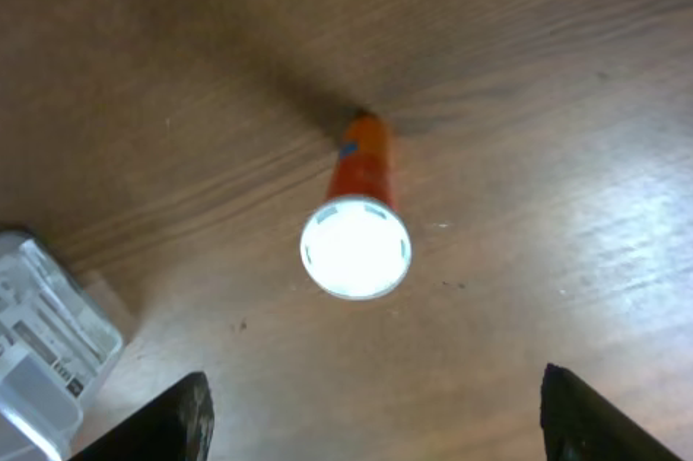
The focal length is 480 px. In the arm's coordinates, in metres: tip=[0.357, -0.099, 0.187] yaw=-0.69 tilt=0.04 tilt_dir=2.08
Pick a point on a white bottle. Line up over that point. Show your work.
White bottle: at (10, 343)
Where the gripper would land: (366, 261)
Gap right in the picture ~ -0.196 m
Gap up in the picture ~ -0.094 m
Picture right, in the arm's axes = (cos(yaw), sin(yaw)) = (cos(-0.69), sin(-0.69)) = (0.771, -0.637)
Picture up, in the arm's axes = (-sin(yaw), cos(yaw)) = (0.637, 0.771)
Move = gap right * picture right + gap up * picture up = -0.196 * (0.771, -0.637) + (-0.094) * (0.637, 0.771) = (-0.211, 0.052) m
New position = tip + move = (0.357, -0.099) + (-0.211, 0.052) = (0.146, -0.047) m
Length of the move = sqrt((-0.211)**2 + 0.052**2) = 0.217 m
Lined up before the move (within 0.02 m)? 0.217 >= 0.02, so no
